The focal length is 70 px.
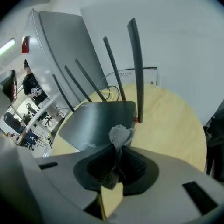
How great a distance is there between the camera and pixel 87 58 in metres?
0.505

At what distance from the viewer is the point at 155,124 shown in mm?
159

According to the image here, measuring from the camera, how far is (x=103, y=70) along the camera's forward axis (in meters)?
0.498

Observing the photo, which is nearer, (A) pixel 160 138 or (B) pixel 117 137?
(B) pixel 117 137

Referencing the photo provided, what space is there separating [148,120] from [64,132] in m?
0.288

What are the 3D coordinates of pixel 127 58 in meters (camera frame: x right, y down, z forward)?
(0.088, -0.332, 0.332)

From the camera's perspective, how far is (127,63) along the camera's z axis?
358 millimetres

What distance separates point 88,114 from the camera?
0.227 metres

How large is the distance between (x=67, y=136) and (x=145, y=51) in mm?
518

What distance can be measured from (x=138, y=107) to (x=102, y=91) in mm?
316

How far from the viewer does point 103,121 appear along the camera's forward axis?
0.588ft

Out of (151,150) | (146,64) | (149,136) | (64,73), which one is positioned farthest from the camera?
(64,73)

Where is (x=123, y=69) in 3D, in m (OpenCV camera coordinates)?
(0.072, -0.292, 0.404)

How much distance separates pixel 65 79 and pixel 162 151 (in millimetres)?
577

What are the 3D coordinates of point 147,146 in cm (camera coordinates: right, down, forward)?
(8.1, 8.1, 13.1)

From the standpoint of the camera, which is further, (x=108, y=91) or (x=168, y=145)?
(x=108, y=91)

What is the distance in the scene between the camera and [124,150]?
86 mm

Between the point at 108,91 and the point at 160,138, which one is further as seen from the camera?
the point at 108,91

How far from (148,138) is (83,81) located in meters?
0.593

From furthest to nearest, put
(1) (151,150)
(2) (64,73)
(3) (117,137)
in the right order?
(2) (64,73)
(1) (151,150)
(3) (117,137)

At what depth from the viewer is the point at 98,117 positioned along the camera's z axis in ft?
0.652

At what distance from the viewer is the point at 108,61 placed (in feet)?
1.367

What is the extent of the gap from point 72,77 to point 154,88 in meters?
0.377
